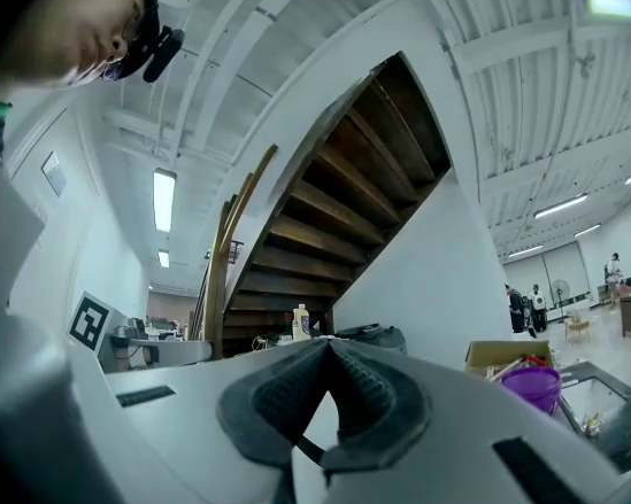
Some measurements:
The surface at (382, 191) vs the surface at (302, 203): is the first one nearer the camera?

No.

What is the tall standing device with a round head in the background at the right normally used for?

Blowing air to cool people

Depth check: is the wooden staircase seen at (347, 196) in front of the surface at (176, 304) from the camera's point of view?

Yes.

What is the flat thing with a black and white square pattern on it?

A fiducial marker tag

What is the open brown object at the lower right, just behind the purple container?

A cardboard box

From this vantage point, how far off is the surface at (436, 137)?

Approximately 1.15 m.

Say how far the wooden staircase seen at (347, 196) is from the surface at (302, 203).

Approximately 0.39 m.

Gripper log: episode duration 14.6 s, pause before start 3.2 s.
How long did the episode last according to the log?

The episode lasted 14.6 s.

